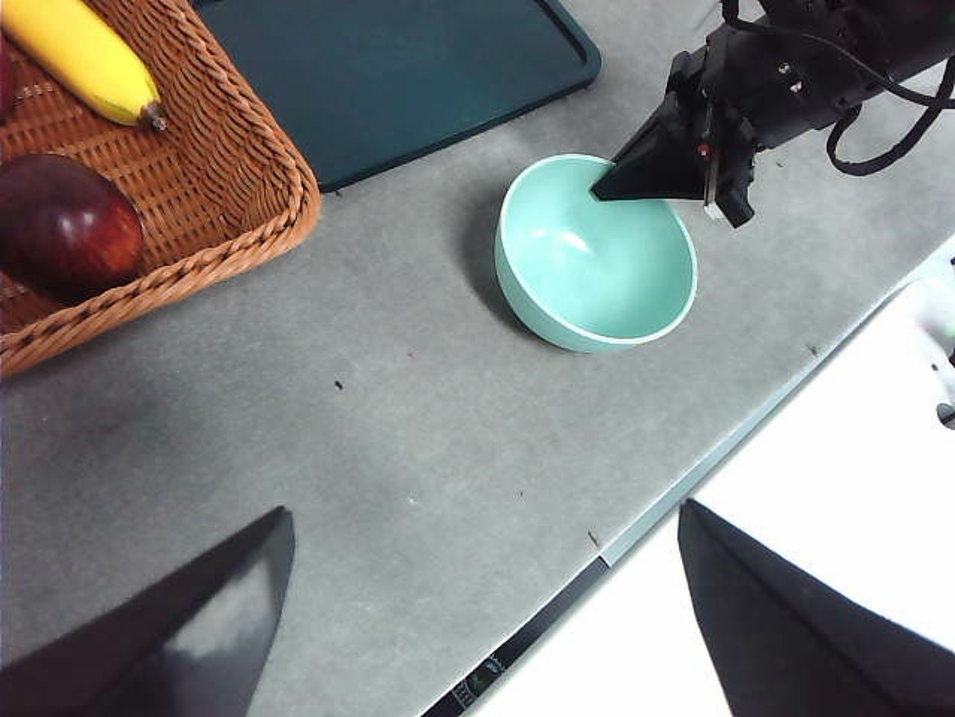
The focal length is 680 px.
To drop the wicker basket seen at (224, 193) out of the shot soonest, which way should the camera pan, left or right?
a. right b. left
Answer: a
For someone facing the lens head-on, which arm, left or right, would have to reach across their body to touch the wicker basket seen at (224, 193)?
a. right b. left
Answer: b
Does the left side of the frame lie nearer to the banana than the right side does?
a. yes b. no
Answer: a
